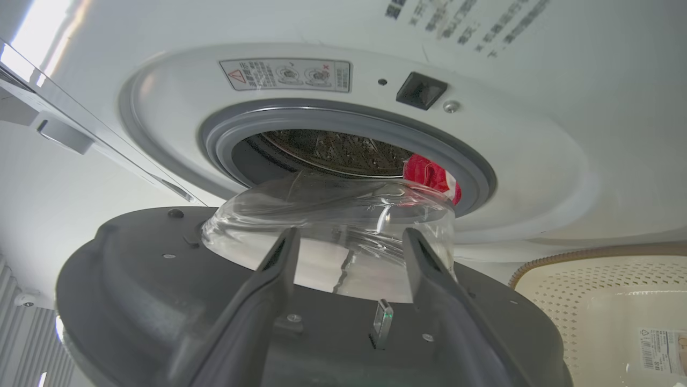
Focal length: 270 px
- Work out how far the surface at (622, 16) is from the camera's viewpoint. [centimeters] Number only.
= 8.4
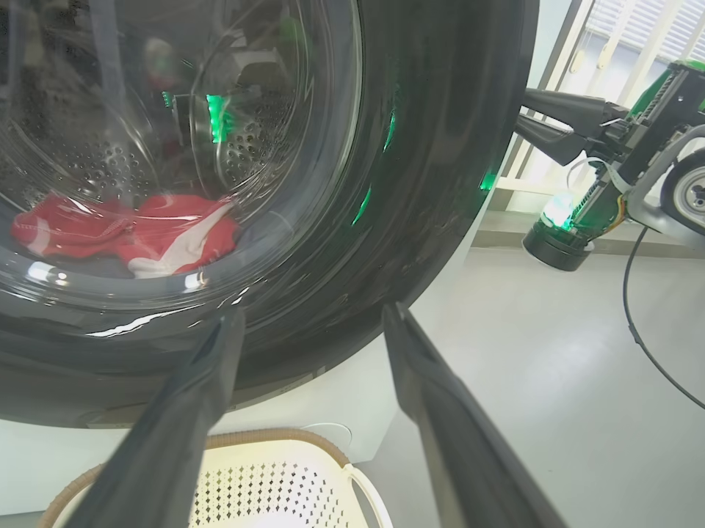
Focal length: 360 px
- Work out how far the washing machine door seen at (415, 184) is from the camera's viewpoint. [centimeters] Number only.
= 25.9
